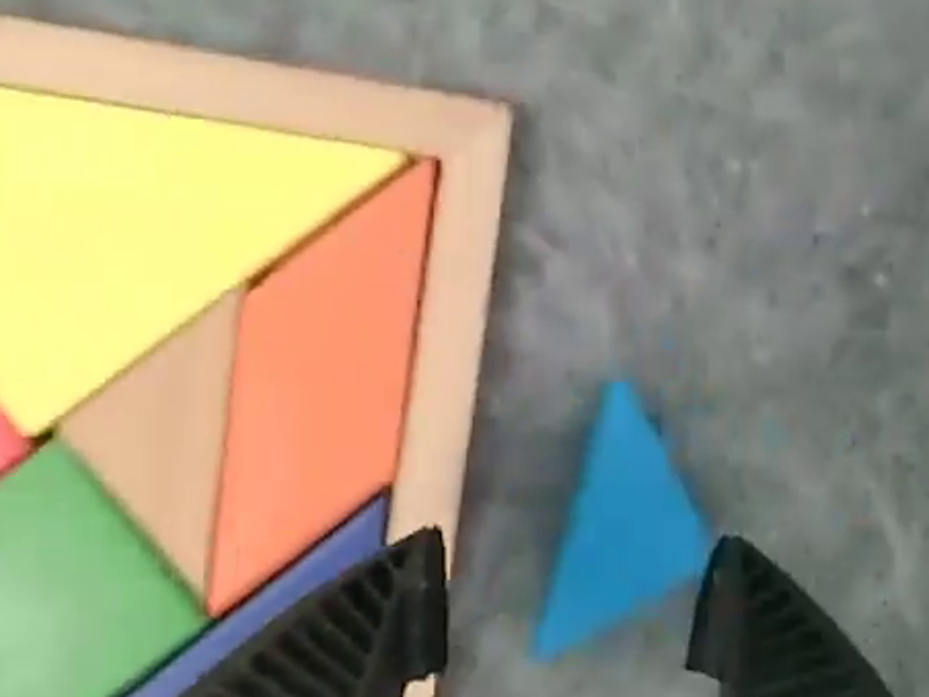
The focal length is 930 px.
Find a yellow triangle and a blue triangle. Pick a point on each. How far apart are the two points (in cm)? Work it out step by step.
Yellow triangle: pixel (58, 229), depth: about 13.6 cm
Blue triangle: pixel (638, 537), depth: about 14.9 cm
Offset in the image plane: about 9.8 cm
Depth offset = 14.9 - 13.6 = 1.3 cm
Distance = sqrt(offset in the image plane^2 + depth offset^2) = sqrt(9.8^2 + 1.3^2) = 9.9 cm
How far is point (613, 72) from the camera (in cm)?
15.3
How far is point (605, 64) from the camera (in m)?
0.153
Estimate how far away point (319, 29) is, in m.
0.149
